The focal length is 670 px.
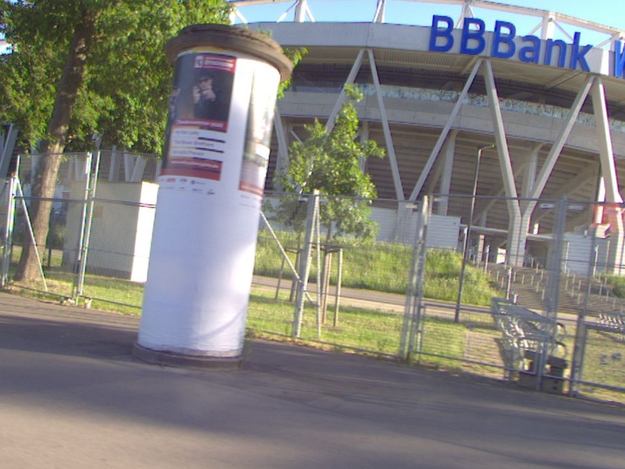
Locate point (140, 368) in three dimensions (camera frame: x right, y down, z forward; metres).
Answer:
(-2.02, 1.50, 7.58)

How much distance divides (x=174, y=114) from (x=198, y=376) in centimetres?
313

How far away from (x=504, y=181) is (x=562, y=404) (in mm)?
53925

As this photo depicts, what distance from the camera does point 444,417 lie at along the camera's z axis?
7.10 metres

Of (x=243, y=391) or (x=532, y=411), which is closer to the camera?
(x=243, y=391)

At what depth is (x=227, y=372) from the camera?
8000 millimetres

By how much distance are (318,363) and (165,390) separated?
3.54 m

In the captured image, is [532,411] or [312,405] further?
[532,411]

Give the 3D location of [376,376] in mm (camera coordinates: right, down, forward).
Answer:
(869, 1884, 9207)

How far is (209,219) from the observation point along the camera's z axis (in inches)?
315

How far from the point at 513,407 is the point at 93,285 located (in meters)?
14.9

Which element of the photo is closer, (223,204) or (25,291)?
(223,204)

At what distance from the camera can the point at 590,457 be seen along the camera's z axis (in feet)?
20.0

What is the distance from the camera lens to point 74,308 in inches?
519

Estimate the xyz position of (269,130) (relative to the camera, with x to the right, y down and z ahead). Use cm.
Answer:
(-57, -127, 863)

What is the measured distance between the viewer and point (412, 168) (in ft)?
243

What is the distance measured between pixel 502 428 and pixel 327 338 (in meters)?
6.21

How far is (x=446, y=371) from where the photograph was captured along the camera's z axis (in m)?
10.6

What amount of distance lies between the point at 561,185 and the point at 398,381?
239 feet

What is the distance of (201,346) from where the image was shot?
26.1ft

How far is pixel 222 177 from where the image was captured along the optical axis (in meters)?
8.07

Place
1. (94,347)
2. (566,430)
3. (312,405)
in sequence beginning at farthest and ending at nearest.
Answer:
(94,347)
(566,430)
(312,405)

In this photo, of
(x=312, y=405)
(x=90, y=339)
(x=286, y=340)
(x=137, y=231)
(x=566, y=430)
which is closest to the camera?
(x=312, y=405)
